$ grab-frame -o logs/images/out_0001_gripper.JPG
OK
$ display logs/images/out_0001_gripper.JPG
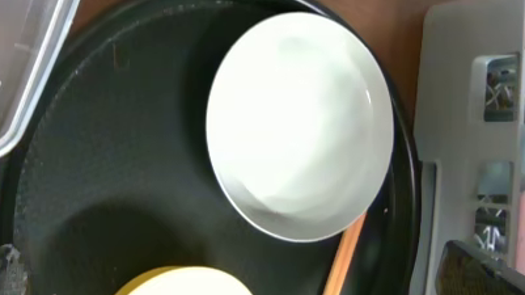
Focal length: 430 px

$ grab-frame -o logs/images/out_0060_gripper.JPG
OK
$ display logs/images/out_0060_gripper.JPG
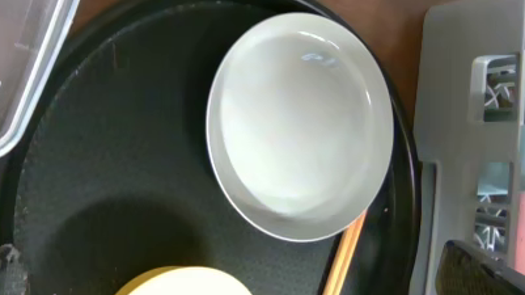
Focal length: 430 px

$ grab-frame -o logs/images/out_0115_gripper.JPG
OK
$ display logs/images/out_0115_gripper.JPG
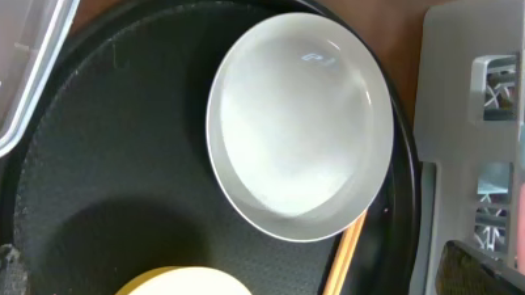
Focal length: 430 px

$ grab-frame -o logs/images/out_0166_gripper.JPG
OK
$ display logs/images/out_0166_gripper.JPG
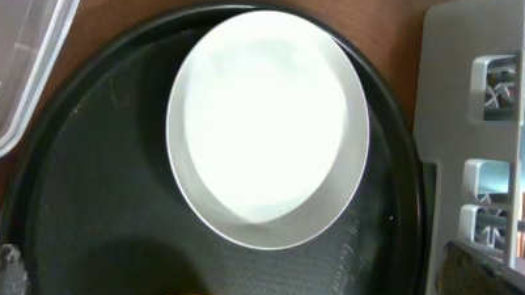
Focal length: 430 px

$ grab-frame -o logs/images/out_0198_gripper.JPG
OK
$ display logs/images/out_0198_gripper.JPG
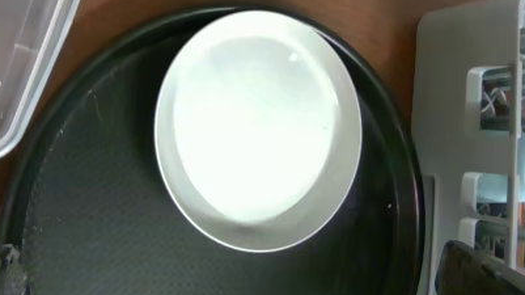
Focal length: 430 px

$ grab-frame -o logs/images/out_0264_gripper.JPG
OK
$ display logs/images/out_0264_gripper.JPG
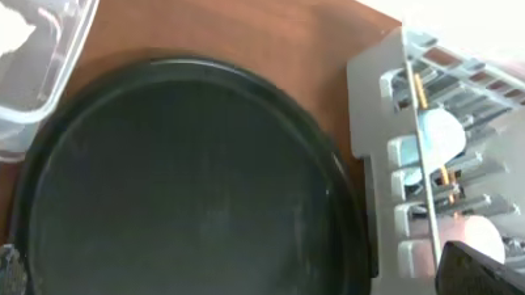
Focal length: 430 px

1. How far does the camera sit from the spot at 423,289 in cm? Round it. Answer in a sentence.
That's 43 cm.
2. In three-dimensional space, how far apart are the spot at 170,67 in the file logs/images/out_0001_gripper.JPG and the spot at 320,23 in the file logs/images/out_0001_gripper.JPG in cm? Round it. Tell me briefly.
Approximately 14 cm.
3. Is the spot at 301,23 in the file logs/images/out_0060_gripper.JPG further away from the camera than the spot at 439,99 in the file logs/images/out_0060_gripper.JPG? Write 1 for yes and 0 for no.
0
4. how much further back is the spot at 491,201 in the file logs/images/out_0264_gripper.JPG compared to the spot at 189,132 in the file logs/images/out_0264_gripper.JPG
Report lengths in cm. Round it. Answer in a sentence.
The gap is 14 cm.
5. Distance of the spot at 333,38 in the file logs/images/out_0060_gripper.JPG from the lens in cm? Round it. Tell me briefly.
Around 37 cm.
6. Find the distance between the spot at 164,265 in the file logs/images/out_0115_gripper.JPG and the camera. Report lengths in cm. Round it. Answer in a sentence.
I'd estimate 31 cm.
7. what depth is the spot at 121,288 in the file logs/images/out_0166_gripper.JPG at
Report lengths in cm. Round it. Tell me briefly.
Roughly 30 cm from the viewpoint.
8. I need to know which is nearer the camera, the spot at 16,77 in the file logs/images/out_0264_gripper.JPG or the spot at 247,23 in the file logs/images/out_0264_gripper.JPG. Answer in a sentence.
Pretty sure it's the spot at 16,77 in the file logs/images/out_0264_gripper.JPG.
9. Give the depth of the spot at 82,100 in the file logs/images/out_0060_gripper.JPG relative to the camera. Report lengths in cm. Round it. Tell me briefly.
About 28 cm from the camera.
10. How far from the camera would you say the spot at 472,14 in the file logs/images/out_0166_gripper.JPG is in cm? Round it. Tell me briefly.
42 cm from the camera.
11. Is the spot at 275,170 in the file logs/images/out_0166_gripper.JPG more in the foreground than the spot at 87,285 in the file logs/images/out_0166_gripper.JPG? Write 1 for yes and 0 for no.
0
